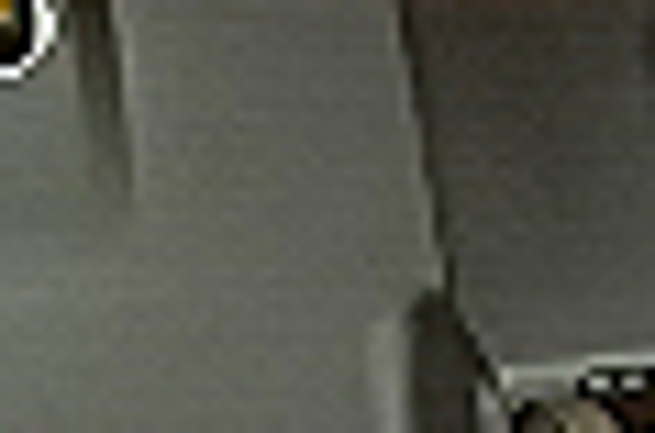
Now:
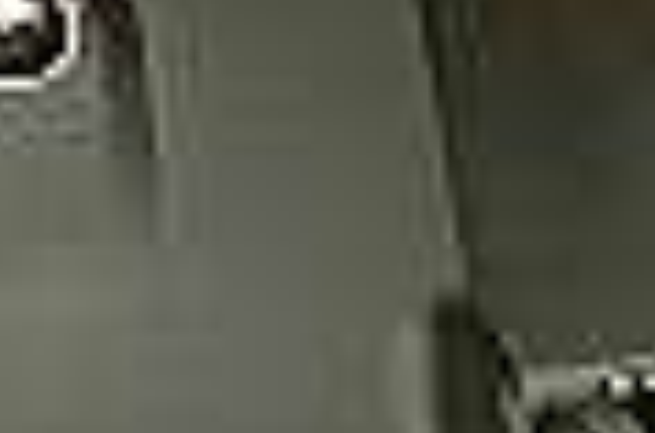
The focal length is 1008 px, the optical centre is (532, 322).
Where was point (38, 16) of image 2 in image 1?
[6, 6]
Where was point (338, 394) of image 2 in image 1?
[314, 389]
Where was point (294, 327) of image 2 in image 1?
[269, 322]
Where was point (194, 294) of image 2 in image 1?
[167, 288]
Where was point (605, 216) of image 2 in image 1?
[583, 210]
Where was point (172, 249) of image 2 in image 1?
[144, 243]
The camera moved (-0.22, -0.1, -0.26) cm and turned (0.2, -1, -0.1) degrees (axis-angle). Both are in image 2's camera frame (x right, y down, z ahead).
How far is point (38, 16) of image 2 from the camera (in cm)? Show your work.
Match in image 1: (6, 6)
Lens distortion: small
Corrected for the turn = (6, 6) rotated by (-0.2, 1, 0.1) degrees = (29, 12)
Parallax in x = 29 - 38 = -9 px, too small to triangulate
Estimated depth ≈ 40.4 cm
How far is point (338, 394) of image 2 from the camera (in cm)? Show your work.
Match in image 1: (314, 389)
Lens distortion: small
Corrected for the turn = (314, 389) rotated by (-0.2, 1, 0.1) degrees = (332, 392)
Parallax in x = 332 - 338 = -6 px, too small to triangulate
Estimated depth ≈ 41.6 cm
